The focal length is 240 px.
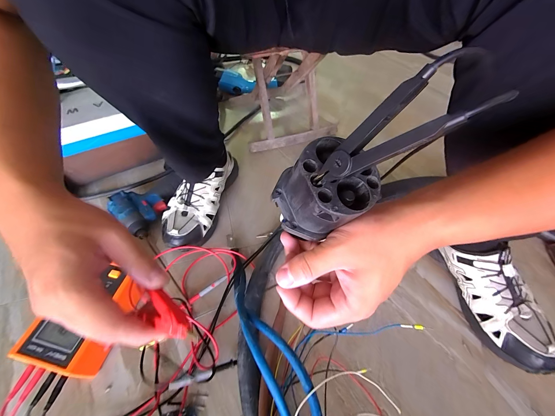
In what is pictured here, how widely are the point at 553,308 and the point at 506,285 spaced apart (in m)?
0.16

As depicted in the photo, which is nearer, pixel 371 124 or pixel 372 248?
pixel 371 124

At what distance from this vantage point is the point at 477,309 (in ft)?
1.24

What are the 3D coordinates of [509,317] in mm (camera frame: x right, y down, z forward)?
(347, 163, 353)

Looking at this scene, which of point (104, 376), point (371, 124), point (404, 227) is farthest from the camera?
point (104, 376)

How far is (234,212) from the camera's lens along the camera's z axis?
0.55 metres

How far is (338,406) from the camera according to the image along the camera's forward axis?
0.34m

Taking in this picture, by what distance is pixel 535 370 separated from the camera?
337mm

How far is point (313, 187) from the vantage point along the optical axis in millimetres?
158

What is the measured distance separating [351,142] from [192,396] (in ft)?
1.34

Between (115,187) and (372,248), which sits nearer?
(372,248)

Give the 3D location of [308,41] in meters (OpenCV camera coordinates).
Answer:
(0.051, -0.275, 0.391)

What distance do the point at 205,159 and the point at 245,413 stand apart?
387 mm

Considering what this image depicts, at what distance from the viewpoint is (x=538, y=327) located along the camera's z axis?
0.35 metres

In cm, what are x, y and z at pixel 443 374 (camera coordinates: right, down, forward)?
(26.0, 25.9, 36.8)

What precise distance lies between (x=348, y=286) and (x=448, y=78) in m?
0.87

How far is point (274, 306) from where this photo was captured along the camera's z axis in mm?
418

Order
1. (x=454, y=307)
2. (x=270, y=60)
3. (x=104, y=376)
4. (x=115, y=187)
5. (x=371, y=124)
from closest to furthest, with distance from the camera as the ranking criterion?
(x=371, y=124)
(x=104, y=376)
(x=454, y=307)
(x=270, y=60)
(x=115, y=187)

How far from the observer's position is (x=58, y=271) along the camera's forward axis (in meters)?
0.16

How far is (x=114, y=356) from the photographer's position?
0.38 m

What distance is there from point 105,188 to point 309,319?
24.28 inches

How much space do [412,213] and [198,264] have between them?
0.40m

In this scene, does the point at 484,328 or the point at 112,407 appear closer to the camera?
the point at 112,407
